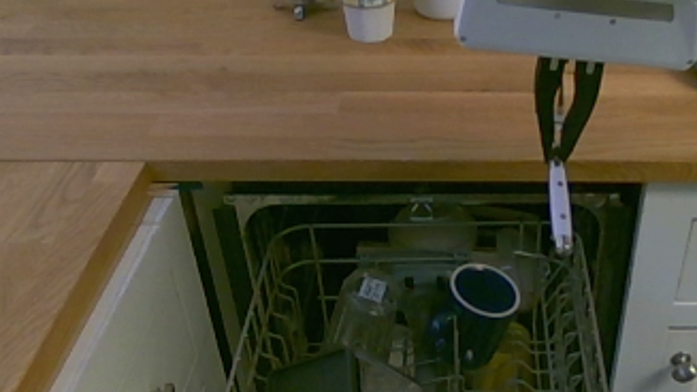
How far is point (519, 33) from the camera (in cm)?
67.4
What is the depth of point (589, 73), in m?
0.701
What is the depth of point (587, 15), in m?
0.668
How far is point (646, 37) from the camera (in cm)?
67.8
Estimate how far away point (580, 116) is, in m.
0.722
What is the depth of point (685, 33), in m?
0.676
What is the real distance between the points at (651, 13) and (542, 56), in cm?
9.1
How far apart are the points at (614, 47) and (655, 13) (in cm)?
4.0
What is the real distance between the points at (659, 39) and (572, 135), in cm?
10.8
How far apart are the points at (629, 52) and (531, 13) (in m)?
0.087
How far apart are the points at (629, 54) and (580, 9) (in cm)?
5.6
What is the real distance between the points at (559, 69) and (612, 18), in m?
0.059
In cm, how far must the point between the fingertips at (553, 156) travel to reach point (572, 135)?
3.1
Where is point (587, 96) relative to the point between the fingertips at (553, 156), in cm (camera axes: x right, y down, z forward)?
2.4, -4.6, -4.2
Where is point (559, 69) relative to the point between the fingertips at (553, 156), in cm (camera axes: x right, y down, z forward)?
-0.1, -6.6, -5.6
